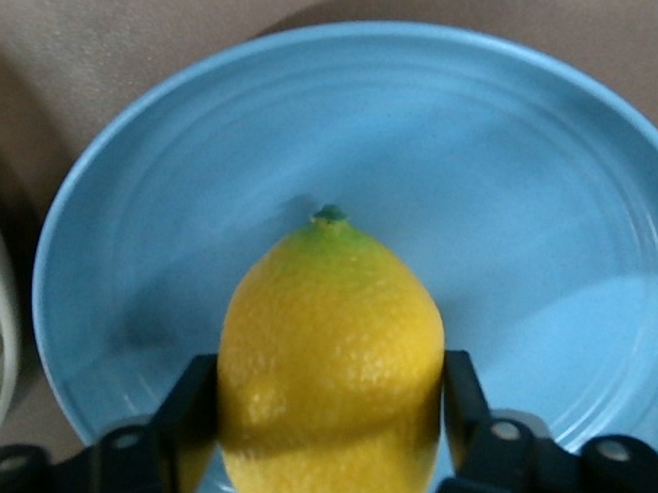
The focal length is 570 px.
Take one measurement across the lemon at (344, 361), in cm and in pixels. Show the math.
Real size ≈ 5.6 cm
Edges: (217, 361), (443, 361)
Apparent size = 443 − 217 = 226 px
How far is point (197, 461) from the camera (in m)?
0.13
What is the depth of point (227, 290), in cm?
18.0
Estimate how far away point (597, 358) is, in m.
0.18
